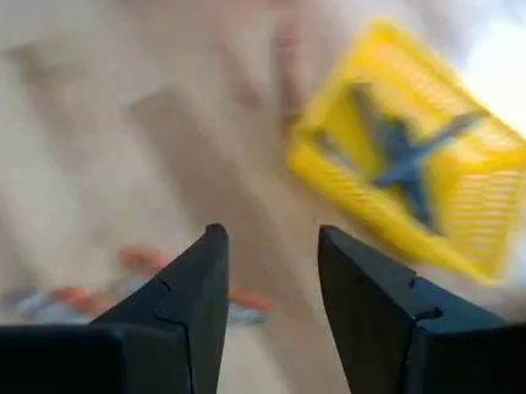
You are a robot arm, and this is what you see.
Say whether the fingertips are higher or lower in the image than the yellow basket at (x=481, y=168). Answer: Lower
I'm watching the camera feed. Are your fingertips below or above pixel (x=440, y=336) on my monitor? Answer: Above
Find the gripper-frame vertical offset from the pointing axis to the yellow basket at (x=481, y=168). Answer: Down by 1.7 inches
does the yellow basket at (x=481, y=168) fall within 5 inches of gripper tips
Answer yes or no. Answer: No
